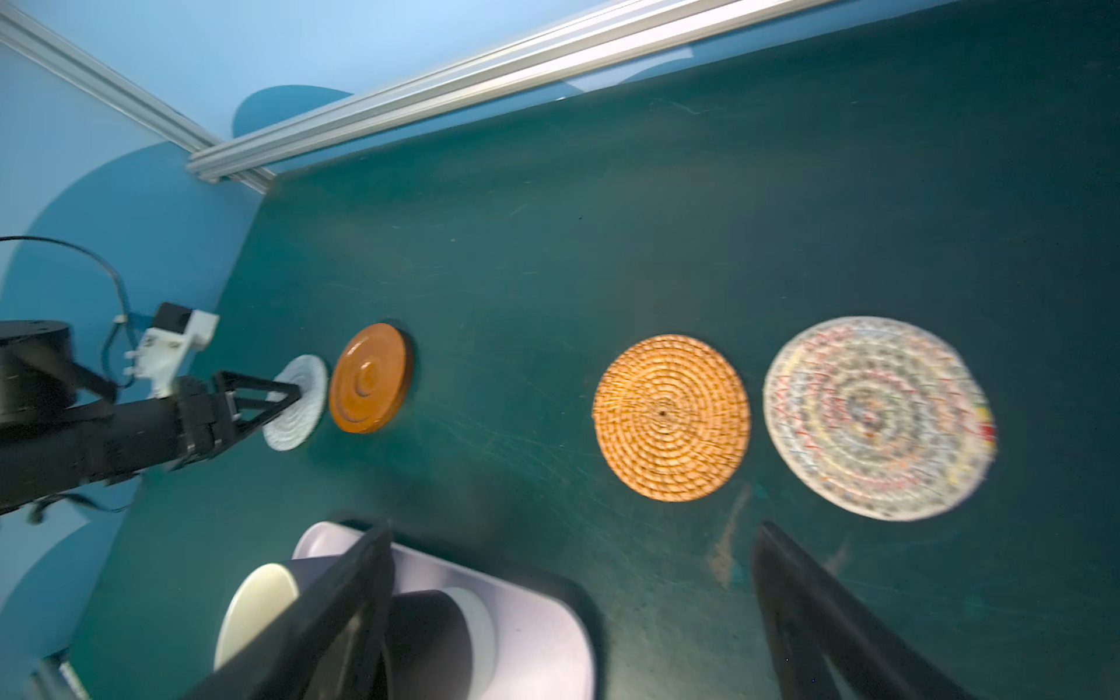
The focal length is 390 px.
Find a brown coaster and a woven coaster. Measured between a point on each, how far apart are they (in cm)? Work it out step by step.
Brown coaster: pixel (371, 377), depth ≈ 41.8 cm
Woven coaster: pixel (671, 412), depth ≈ 27.8 cm
Offset in the image plane ≈ 28.0 cm
Depth offset = 41.8 − 27.8 = 14.0 cm
Total distance = √(offset in the image plane² + depth offset²) = √(28.0² + 14.0²) = 31.3 cm
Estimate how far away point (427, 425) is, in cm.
37.4
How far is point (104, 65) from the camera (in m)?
0.54
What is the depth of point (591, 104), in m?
0.42
